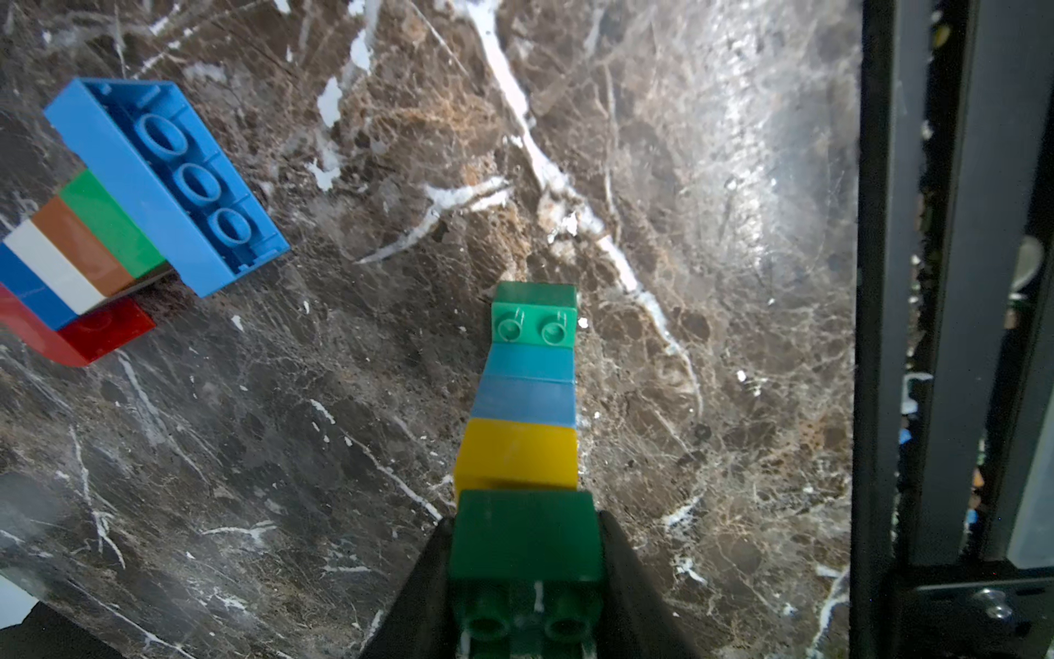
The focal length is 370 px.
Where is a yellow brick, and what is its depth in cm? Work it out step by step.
Position in the image: (510, 456)
Opposite edges: (457, 458), (576, 453)
Size in the image = √((576 - 457)² + (458 - 453)²) = 119 px
Actual size ≈ 3.2 cm
Depth = focal length · actual size / size in the image = 370 · 3.2 / 119 = 9.9 cm
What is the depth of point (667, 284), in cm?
14.4
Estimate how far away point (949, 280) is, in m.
0.13
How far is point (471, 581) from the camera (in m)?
0.07
